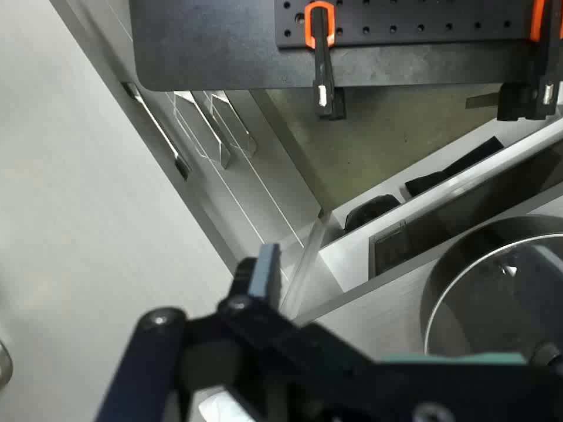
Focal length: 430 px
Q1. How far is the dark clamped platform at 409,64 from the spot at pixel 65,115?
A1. about 44.5 centimeters

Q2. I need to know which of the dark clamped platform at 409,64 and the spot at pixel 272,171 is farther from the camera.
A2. the spot at pixel 272,171

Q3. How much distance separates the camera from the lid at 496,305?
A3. about 45.5 centimeters

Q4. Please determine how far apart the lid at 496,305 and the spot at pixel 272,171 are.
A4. about 75.5 centimeters

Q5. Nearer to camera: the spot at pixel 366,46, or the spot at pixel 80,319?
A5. the spot at pixel 366,46

